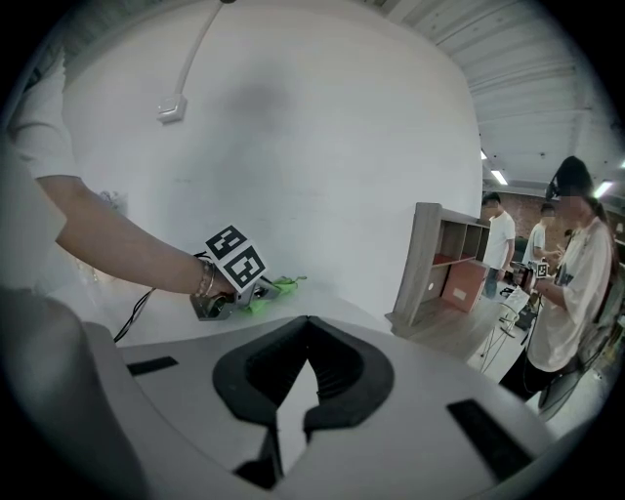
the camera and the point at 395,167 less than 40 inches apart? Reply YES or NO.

YES

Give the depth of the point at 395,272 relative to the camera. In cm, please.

Estimated at 66.6 centimeters.

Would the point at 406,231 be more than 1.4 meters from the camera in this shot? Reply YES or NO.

NO

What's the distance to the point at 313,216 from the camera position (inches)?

I'd say 19.7 inches.

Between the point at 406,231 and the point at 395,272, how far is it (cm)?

Somewhere around 20.7 centimeters.

